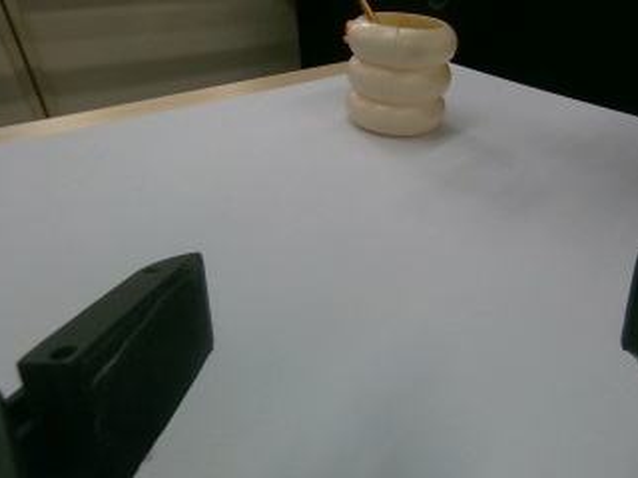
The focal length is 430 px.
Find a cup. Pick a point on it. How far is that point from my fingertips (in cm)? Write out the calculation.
Where the fingertips would meet: at (409, 268), depth ~ 11.4 cm
Cup: at (403, 46), depth ~ 37.2 cm
Ahead = object depth - fingertip depth = 37.2 - 11.4 = 25.8 cm
Right of the fingertips ~ 1.7 cm
Down from the fingertips ~ -17.4 cm
Distance = sqrt(ahead**2 + right**2 + down**2) = sqrt(25.8**2 + 1.7**2 + (-17.4)**2) = 31.2 cm
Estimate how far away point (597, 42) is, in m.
0.812
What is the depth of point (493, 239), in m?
0.298
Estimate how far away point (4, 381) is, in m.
0.185
